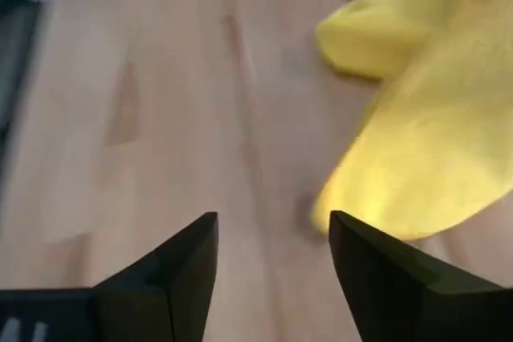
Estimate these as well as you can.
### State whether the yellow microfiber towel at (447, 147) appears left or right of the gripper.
Right.

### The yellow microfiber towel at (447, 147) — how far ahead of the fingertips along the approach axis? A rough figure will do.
Approximately 0.05 metres.

